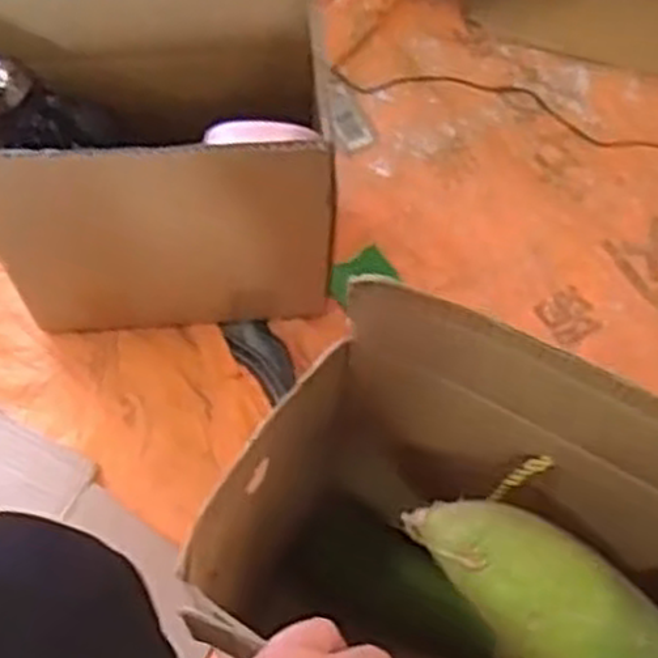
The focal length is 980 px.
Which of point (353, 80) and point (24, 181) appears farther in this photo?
point (353, 80)

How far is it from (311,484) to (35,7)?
42.0cm

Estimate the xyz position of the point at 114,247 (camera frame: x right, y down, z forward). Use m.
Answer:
(-0.164, -0.062, 0.750)

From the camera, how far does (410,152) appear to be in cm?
98.3

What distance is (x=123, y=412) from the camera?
2.728 ft

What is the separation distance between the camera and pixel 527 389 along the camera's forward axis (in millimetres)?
413

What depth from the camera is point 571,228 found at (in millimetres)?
941

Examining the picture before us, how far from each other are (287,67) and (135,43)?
0.118 m

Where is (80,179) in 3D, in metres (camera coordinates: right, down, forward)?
(-0.168, -0.100, 0.665)

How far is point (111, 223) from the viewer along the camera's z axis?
0.717m

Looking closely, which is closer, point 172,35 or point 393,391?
point 393,391

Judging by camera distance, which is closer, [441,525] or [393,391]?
[441,525]

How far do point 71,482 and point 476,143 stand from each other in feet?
1.703

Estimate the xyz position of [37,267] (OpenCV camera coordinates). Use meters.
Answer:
(-0.228, -0.048, 0.766)

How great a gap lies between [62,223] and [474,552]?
424 mm

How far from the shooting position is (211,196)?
2.268 feet

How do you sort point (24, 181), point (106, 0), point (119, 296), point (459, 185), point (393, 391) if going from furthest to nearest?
point (459, 185), point (119, 296), point (106, 0), point (24, 181), point (393, 391)

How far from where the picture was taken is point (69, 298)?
81.7 centimetres

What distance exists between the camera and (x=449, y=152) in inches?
38.96

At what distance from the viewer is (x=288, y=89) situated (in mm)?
791

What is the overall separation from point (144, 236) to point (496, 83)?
0.465 meters

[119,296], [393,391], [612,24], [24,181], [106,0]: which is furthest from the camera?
[612,24]

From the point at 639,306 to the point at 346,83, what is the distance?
14.24 inches
